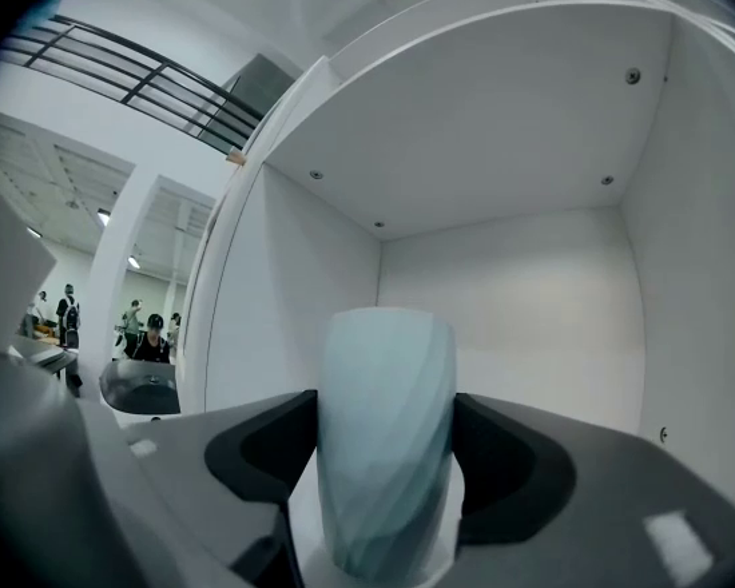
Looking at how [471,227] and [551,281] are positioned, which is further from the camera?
[471,227]

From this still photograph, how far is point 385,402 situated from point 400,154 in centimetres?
21.0

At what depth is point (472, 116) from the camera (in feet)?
0.393

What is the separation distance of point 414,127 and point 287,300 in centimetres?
21.4

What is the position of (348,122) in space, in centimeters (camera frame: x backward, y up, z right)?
(-14.7, 15.0, -2.0)

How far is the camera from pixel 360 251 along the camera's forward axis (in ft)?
1.054

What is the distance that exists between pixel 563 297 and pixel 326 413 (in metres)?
0.265

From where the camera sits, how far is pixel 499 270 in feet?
0.749

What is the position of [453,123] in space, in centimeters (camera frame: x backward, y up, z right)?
(-13.1, 14.5, 6.9)

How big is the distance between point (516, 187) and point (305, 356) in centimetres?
31.9

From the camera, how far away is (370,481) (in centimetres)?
5.9

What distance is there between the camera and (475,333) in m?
0.232

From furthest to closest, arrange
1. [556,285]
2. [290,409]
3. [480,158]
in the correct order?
1. [556,285]
2. [480,158]
3. [290,409]

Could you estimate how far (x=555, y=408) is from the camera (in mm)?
150

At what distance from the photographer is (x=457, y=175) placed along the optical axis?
18.7 cm

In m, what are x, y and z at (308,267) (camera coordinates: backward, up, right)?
(-0.248, 0.032, -0.074)

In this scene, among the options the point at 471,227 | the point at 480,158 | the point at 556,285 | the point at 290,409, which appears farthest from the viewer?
the point at 471,227

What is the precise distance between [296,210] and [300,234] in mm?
31

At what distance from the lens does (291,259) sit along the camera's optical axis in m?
0.231

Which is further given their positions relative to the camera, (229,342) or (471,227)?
(471,227)

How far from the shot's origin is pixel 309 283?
0.248 m

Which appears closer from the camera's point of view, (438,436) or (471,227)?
(438,436)

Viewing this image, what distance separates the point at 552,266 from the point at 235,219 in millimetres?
357
